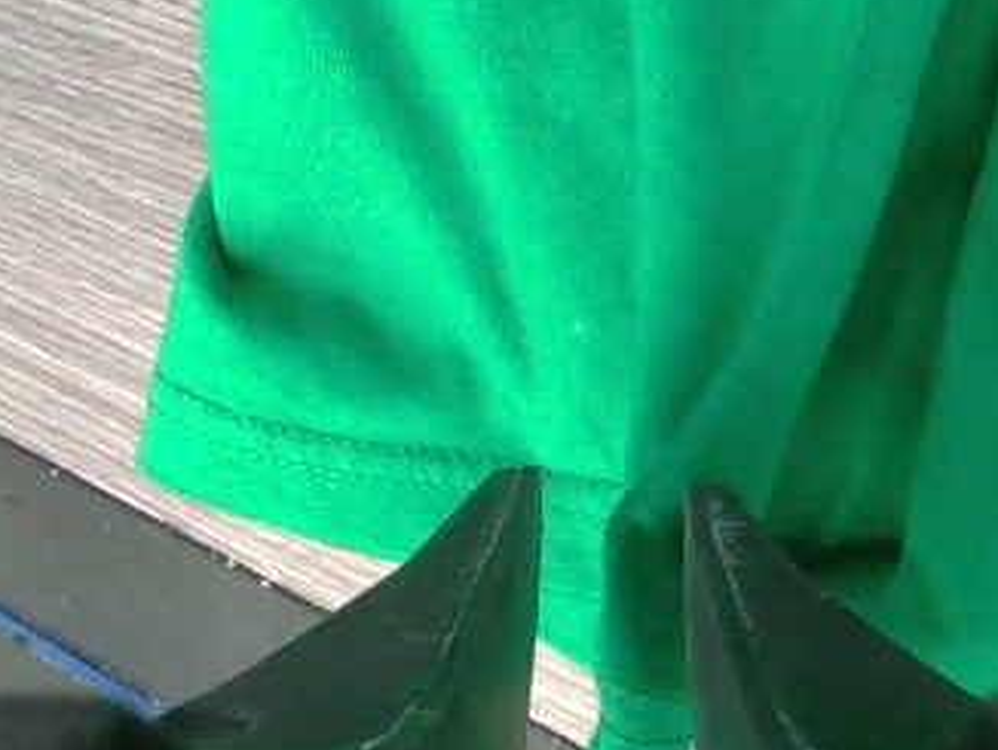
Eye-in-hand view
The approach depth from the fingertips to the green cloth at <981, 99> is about 3.0 cm.
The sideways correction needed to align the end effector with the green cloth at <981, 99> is 4.3 cm to the right.
